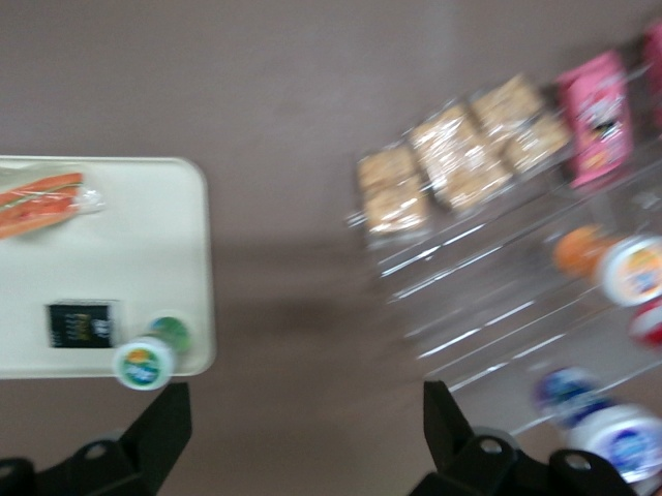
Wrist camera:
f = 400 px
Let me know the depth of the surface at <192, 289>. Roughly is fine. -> 19 inches.
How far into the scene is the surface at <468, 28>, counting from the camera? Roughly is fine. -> 18 inches.
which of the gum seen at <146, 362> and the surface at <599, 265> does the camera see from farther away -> The gum seen at <146, 362>.
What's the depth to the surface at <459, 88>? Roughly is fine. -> 18 inches.
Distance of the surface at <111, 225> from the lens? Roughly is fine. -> 18 inches.
